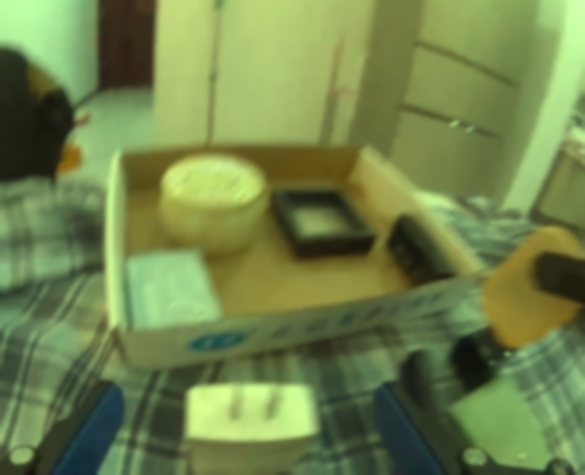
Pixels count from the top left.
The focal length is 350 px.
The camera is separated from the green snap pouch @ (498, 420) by sixteen centimetres.
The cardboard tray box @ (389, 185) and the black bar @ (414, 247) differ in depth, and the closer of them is the black bar.
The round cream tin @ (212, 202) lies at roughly twenty-one centimetres from the camera.
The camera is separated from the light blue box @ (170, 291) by eighteen centimetres.
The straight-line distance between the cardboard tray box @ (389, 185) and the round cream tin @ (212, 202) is eighteen centimetres.
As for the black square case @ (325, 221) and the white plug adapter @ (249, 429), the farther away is the black square case.
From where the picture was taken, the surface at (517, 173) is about one hundred forty-three centimetres away.
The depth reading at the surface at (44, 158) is one hundred five centimetres.
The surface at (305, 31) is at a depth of one hundred thirty-six centimetres.
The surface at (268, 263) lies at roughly twenty-four centimetres from the camera.
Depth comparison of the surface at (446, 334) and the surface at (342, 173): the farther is the surface at (342, 173).
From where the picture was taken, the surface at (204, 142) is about one hundred fifty-seven centimetres away.
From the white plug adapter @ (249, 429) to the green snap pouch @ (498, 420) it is sixteen centimetres.
